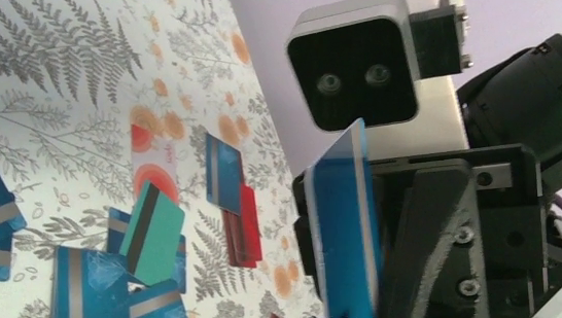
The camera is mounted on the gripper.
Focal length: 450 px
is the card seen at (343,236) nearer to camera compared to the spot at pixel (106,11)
Yes
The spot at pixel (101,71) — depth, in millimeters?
Depth: 395 millimeters.
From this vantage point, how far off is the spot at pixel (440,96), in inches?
7 inches from the camera.
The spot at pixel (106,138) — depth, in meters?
Its depth is about 0.37 meters.
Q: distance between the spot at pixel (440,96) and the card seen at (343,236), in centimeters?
About 11 centimeters.
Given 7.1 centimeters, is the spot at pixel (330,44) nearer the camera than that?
No
